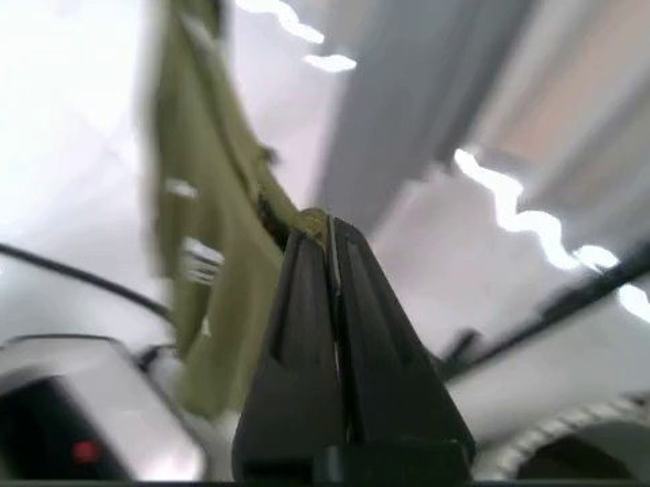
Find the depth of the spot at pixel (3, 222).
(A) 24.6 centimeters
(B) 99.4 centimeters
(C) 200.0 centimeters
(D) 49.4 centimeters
(B)
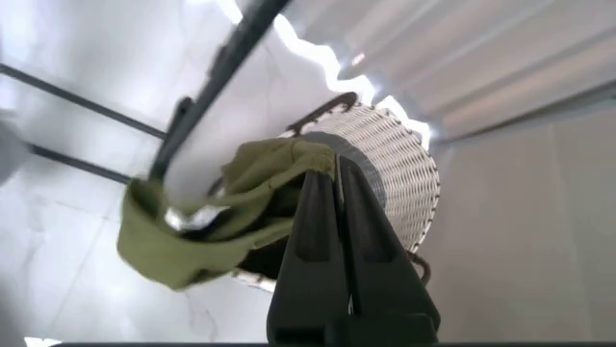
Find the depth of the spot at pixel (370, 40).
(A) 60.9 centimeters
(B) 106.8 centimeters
(B)
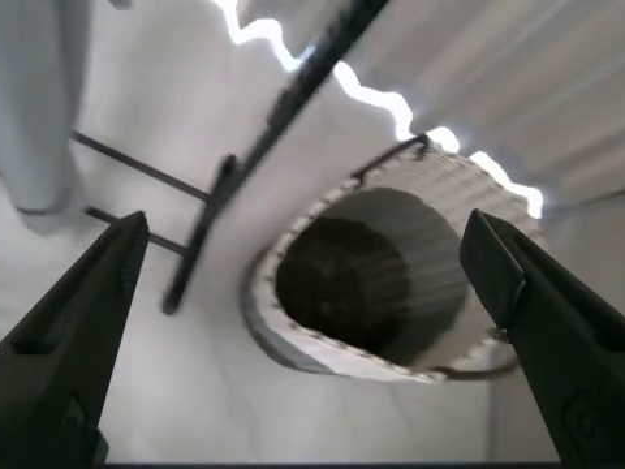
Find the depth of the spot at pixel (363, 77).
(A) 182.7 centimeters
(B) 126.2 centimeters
(B)
